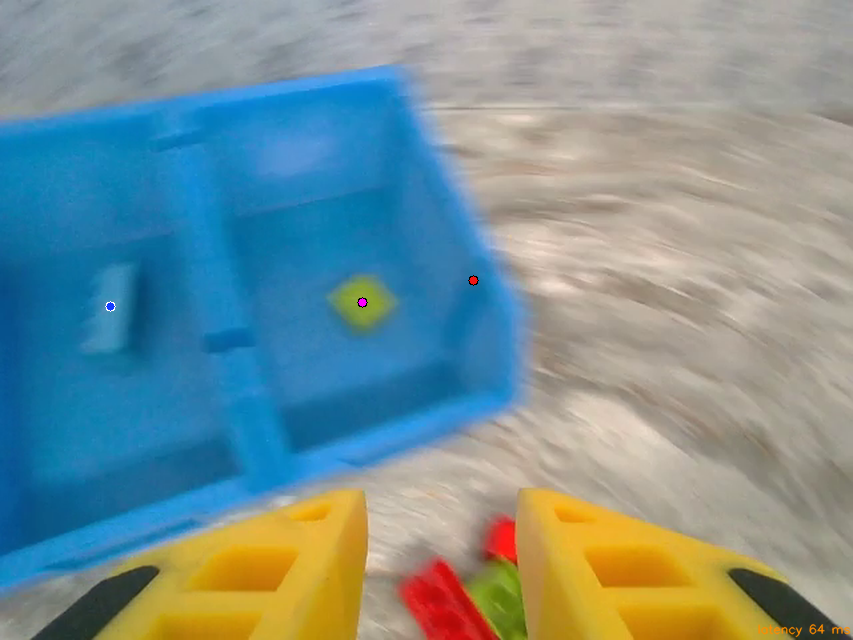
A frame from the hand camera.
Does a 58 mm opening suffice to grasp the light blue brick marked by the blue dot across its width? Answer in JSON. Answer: {"value": true}
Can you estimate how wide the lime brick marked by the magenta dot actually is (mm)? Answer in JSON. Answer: {"value_mm": 39}
